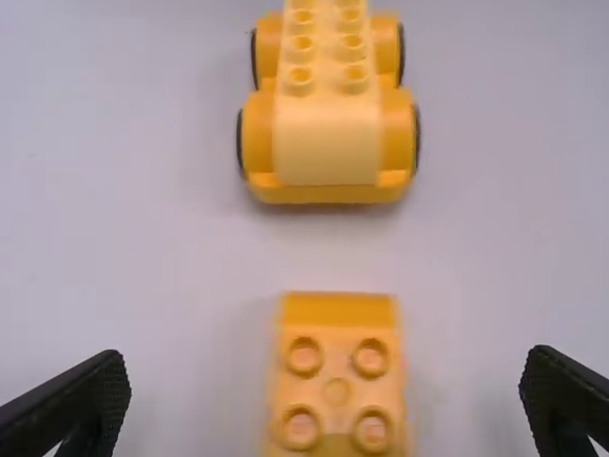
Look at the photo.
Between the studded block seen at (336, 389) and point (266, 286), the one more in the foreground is the studded block seen at (336, 389).
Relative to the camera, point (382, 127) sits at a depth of 12.4 centimeters.
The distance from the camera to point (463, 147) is 16.2 centimeters.
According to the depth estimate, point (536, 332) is 12.2 centimeters from the camera.
